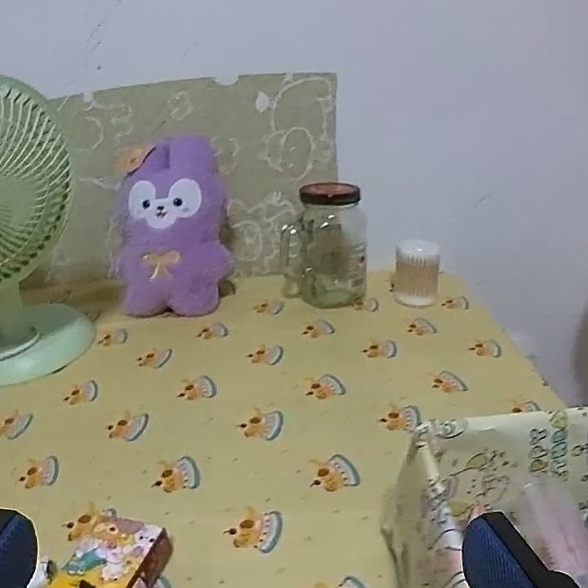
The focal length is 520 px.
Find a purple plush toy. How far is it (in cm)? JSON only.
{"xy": [173, 229], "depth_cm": 58.1}
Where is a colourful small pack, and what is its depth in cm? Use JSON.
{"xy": [115, 561], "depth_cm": 28.7}
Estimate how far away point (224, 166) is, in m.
0.641
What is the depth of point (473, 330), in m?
0.545
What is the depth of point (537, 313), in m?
0.747
